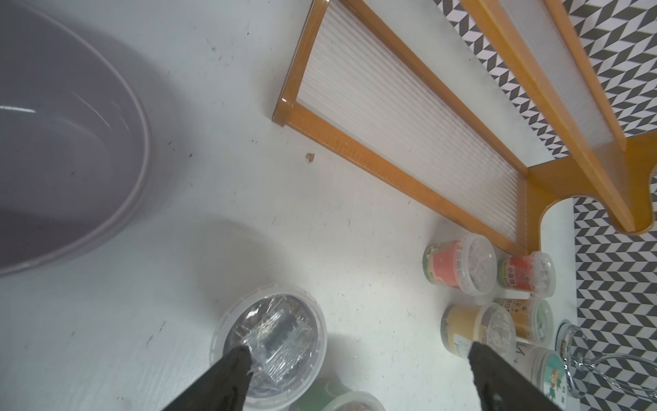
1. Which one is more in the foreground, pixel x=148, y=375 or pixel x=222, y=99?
Pixel x=148, y=375.
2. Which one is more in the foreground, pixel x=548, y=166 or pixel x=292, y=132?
Pixel x=292, y=132.
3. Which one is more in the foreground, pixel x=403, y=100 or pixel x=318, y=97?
Pixel x=318, y=97.
